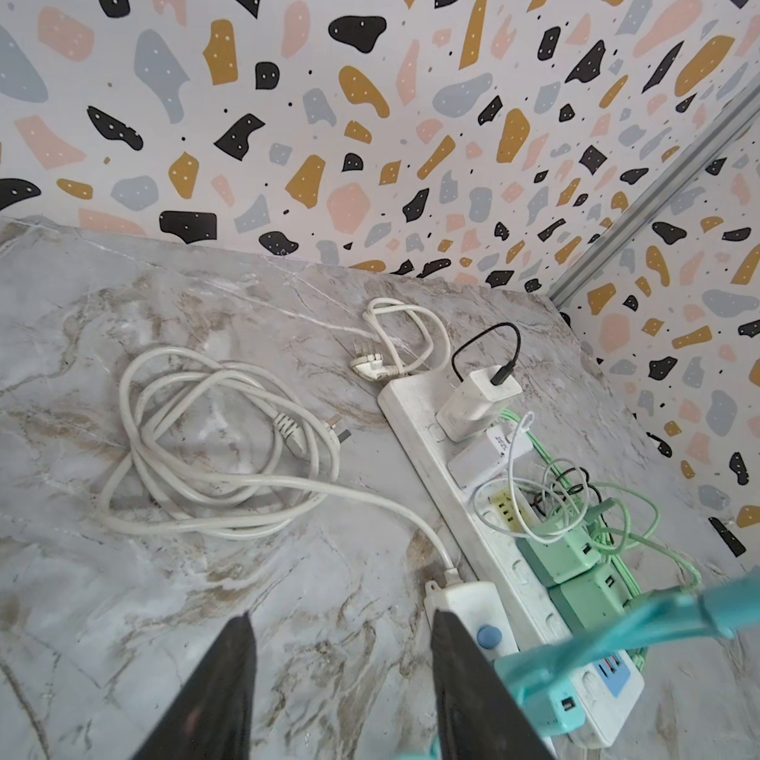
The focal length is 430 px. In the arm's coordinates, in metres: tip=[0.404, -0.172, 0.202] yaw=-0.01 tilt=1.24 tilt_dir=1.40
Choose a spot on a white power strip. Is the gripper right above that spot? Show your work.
White power strip: pixel (411, 397)
Spot straight below the gripper: (189, 732)
Gap right in the picture ≈ 0.139 m
Gap up in the picture ≈ 0.237 m
Picture right, in the arm's axes = (cos(yaw), sin(yaw)) = (cos(-0.01), sin(-0.01)) = (1.000, -0.010)
Picture up, in the arm's axes = (-sin(yaw), cos(yaw)) = (0.010, 1.000)
Move = gap right × picture right + gap up × picture up = 0.139 × (1.000, -0.010) + 0.237 × (0.010, 1.000) = (0.141, 0.236) m
Goal = tip + move = (0.404, -0.172) + (0.141, 0.236) = (0.545, 0.064) m
Length of the move = √(0.141² + 0.236²) = 0.275 m
Lined up (within 0.02 m)? 0.275 ≥ 0.02, so no
